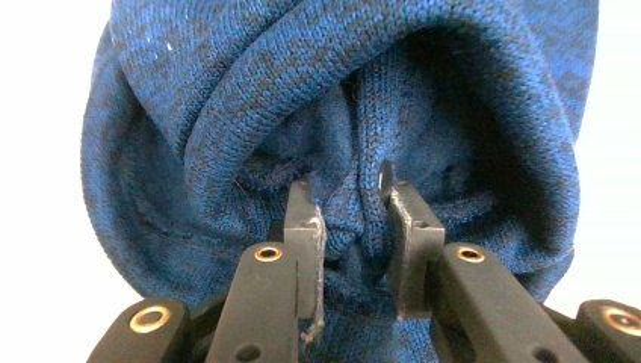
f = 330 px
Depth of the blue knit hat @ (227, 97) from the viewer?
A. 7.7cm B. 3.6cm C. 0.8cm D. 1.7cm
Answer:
A
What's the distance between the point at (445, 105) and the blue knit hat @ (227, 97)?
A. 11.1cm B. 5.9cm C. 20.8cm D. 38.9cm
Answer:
B
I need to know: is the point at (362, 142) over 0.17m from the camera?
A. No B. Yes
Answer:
A
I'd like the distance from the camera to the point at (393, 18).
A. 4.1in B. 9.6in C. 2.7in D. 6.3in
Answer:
C
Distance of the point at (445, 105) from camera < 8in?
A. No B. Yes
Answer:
B
